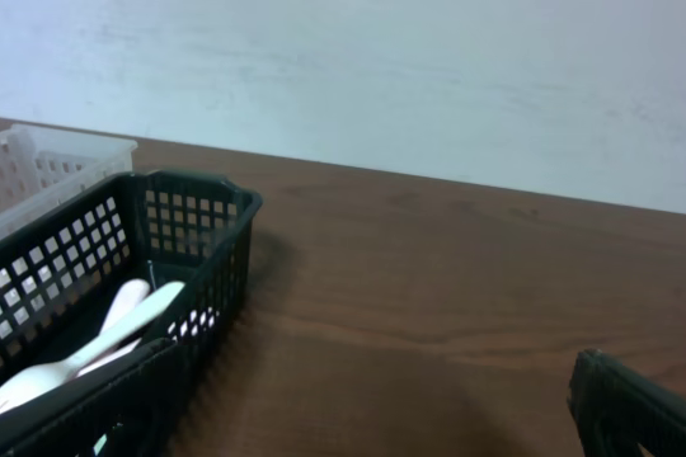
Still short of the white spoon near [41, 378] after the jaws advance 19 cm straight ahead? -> No.
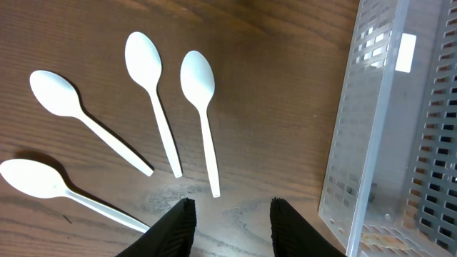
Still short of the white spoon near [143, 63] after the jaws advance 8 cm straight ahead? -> Yes.
